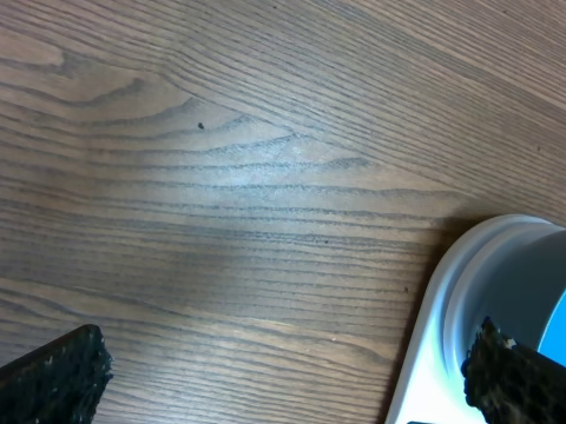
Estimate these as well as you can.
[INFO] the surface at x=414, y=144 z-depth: 26.4 cm
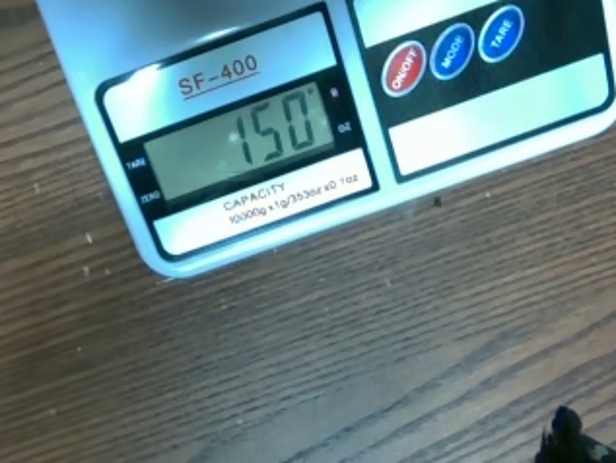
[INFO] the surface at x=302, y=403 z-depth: 21.6 cm
